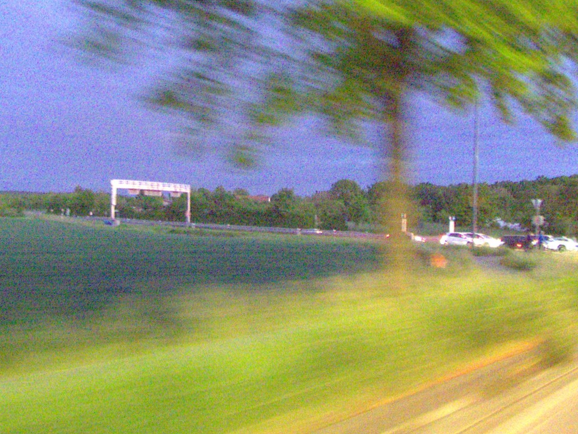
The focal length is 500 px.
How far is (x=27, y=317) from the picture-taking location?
1228cm

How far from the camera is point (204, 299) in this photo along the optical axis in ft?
52.6

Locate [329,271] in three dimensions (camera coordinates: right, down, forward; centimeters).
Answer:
(191, 256, 2511)

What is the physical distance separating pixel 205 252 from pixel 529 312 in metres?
31.6

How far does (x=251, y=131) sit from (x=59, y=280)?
14473mm

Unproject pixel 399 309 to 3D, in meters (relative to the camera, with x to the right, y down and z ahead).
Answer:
(1.36, 1.13, 6.53)

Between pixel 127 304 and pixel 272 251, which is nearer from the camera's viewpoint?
pixel 127 304

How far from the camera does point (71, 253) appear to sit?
107 ft

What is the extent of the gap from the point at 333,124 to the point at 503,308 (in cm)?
398

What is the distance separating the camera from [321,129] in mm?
8150

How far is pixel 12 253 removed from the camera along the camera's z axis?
3186 cm

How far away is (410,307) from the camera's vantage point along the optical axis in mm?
6035

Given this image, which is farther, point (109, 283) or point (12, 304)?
point (109, 283)

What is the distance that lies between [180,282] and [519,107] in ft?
45.3

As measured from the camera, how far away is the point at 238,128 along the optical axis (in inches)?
324

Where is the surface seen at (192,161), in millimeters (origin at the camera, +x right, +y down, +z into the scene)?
(-1671, -913, 8500)

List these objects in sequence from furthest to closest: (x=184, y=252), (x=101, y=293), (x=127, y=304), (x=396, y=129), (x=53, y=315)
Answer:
(x=184, y=252)
(x=101, y=293)
(x=127, y=304)
(x=53, y=315)
(x=396, y=129)

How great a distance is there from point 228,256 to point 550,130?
2404 centimetres

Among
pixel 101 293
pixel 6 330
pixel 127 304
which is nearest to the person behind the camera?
pixel 6 330

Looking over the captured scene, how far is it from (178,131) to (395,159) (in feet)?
12.0

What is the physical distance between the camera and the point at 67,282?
60.3ft

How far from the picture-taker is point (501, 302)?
5073mm

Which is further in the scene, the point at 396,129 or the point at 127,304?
the point at 127,304
